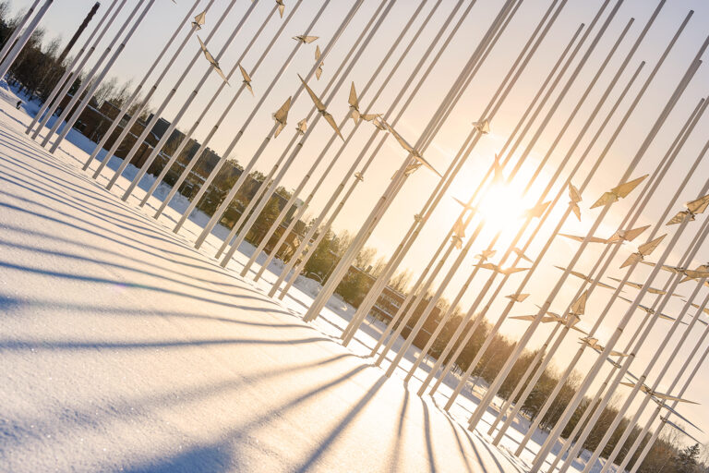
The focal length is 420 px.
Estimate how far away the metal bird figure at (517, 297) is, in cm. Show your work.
Opposite edges: (505, 297), (529, 295)
Physical size ≈ 38.6 cm
Size in the image = sqrt((529 - 505)^2 + (297 - 295)^2) = 24 px
Distance from the camera = focal length * physical size / size in the image = 420 * 38.6 / 24 = 675.5 cm
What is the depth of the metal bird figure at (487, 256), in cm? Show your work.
Opposite edges: (478, 261), (495, 249)
Physical size ≈ 34.2 cm
Size in the image = sqrt((495 - 478)^2 + (261 - 249)^2) = 21 px
Distance from the camera = focal length * physical size / size in the image = 420 * 34.2 / 21 = 684.0 cm
